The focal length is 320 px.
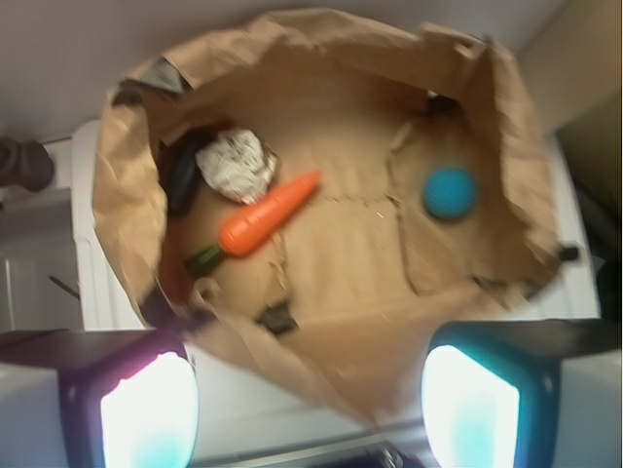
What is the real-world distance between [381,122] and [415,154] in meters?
0.041

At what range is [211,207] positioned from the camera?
0.278m

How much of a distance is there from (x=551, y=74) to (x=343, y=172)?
174 millimetres

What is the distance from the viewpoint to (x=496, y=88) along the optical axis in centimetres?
15.9

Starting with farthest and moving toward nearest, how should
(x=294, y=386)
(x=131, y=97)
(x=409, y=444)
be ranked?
(x=409, y=444) → (x=131, y=97) → (x=294, y=386)

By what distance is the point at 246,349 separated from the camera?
0.147 metres

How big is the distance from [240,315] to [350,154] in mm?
166

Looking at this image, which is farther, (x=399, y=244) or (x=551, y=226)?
(x=399, y=244)

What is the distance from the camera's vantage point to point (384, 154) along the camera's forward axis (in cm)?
28.0

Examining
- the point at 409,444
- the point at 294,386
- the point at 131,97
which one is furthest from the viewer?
the point at 409,444

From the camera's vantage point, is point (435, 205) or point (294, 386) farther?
point (435, 205)

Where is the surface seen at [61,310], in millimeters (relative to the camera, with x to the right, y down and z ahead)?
(-214, 65, 280)

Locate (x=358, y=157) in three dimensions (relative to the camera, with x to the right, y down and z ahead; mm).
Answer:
(55, -71, 280)

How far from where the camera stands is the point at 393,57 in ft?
0.671

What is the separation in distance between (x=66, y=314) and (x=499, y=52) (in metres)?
0.375

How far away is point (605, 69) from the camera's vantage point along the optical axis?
0.174 m

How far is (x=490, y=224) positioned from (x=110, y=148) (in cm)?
27.2

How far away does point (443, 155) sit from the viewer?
274mm

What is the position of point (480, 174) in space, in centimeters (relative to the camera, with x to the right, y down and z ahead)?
(15.3, -5.3, 25.9)

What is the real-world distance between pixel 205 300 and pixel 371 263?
0.159 m

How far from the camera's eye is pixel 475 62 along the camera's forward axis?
16.1 cm

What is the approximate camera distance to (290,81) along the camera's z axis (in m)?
0.251
